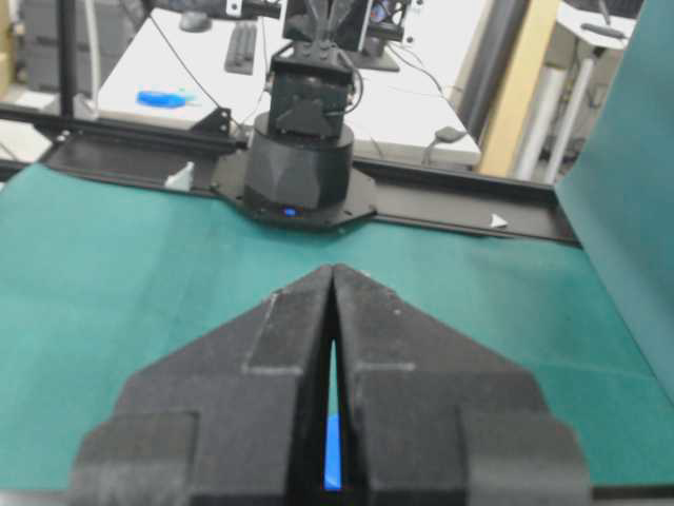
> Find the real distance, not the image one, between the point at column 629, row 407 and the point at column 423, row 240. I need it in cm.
Around 31.1 cm.
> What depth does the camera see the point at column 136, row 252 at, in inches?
About 28.2 in from the camera.
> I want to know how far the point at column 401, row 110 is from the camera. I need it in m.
It's roughly 1.325 m from the lens.
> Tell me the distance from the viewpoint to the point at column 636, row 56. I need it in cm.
Estimated at 72.7 cm.
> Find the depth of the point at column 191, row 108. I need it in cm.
Its depth is about 115.4 cm.
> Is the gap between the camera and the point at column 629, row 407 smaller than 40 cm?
No
